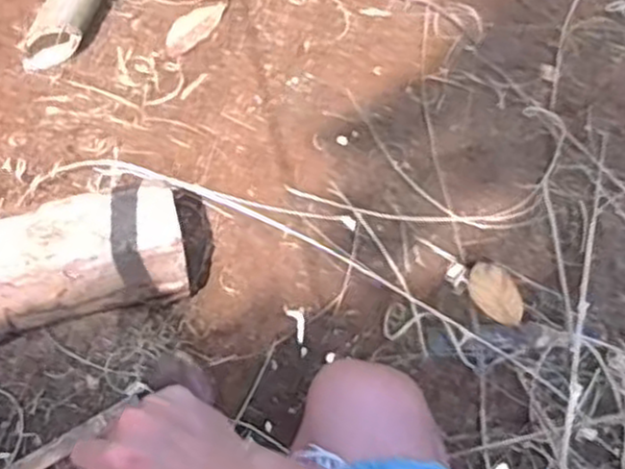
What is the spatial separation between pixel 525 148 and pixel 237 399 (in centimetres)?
51.3

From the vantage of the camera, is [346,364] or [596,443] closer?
[346,364]

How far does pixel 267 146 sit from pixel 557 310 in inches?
16.56

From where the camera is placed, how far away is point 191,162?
1.02m

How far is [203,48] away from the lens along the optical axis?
1102mm

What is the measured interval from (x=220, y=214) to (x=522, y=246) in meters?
0.39

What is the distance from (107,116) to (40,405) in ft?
1.34

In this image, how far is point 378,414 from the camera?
627 millimetres

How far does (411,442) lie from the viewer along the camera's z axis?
62.7 centimetres

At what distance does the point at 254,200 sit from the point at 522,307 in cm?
36.1

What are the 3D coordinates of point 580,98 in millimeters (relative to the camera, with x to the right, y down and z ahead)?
(353, -179, 1140)

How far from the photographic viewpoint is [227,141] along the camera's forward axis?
104.7 centimetres

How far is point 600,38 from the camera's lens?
1192mm

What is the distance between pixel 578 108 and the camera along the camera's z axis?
3.722ft

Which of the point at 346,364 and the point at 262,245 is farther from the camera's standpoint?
the point at 262,245

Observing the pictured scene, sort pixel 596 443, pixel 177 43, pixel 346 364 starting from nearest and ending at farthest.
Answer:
pixel 346 364
pixel 596 443
pixel 177 43

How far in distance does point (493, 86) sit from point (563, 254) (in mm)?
254

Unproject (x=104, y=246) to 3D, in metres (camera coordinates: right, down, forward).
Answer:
(-0.240, 0.014, 0.849)

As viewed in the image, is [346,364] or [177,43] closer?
[346,364]

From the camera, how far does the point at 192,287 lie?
0.96 m

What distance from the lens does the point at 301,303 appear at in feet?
3.18

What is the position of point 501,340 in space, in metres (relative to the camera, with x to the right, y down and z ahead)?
(0.222, 0.132, 0.969)

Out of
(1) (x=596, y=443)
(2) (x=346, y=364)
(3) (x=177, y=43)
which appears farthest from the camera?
(3) (x=177, y=43)
